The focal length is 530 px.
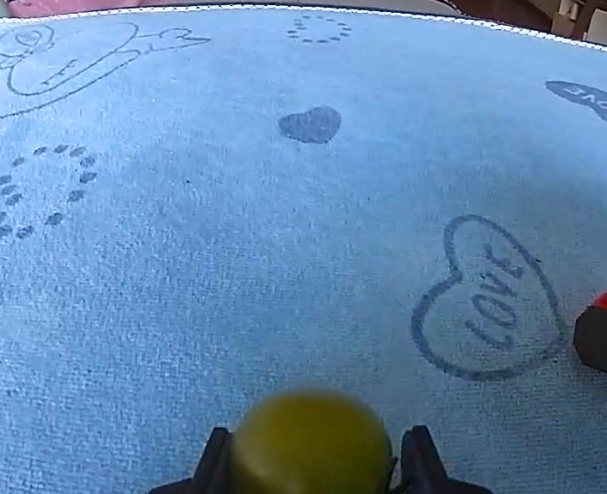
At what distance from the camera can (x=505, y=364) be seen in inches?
6.25

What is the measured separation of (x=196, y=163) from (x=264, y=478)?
0.520ft

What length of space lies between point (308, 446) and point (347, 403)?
0.014 meters

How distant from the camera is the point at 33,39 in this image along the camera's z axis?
0.358m

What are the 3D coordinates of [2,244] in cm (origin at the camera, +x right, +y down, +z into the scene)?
(-11.8, -0.4, 18.4)

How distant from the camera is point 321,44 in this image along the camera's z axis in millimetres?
352

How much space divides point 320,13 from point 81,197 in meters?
0.304

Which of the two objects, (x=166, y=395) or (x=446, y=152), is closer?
(x=166, y=395)

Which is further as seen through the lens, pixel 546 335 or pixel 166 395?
pixel 546 335

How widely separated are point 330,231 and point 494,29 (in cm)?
34.9

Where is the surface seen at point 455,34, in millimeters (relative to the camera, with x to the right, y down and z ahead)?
(126, -182, 409)

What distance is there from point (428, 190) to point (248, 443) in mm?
155

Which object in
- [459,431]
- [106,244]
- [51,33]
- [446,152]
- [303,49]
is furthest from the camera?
[51,33]

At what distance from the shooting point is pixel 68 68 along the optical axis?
29.9 cm

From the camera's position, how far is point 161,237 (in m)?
0.190

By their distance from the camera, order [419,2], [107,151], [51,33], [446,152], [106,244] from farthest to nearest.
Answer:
1. [419,2]
2. [51,33]
3. [446,152]
4. [107,151]
5. [106,244]

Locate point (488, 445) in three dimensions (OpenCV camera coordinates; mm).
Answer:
(53, 56, 137)

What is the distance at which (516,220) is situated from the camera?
215 mm

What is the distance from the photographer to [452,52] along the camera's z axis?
36.8 centimetres

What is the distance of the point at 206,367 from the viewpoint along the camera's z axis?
0.493 feet

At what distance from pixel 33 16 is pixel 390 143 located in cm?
101.4

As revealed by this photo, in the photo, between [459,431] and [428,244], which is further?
[428,244]

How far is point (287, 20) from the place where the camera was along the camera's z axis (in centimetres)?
39.9
